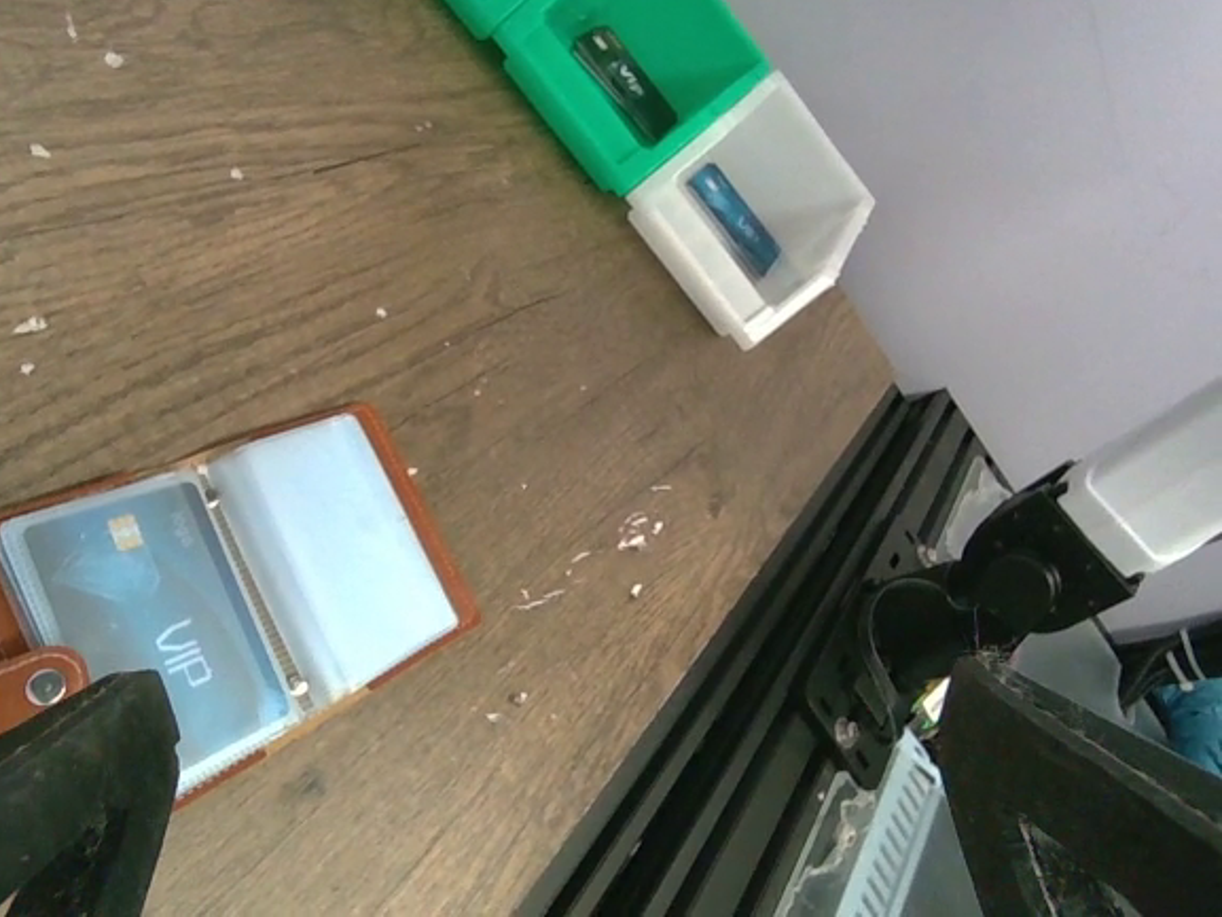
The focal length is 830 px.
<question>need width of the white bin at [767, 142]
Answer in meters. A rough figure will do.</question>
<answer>~0.12 m</answer>
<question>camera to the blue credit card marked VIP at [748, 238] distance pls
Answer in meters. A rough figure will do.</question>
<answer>~0.61 m</answer>
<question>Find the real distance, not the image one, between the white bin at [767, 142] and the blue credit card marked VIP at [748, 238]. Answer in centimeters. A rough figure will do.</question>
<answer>~7 cm</answer>
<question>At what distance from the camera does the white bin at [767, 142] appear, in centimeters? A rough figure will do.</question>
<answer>~61 cm</answer>
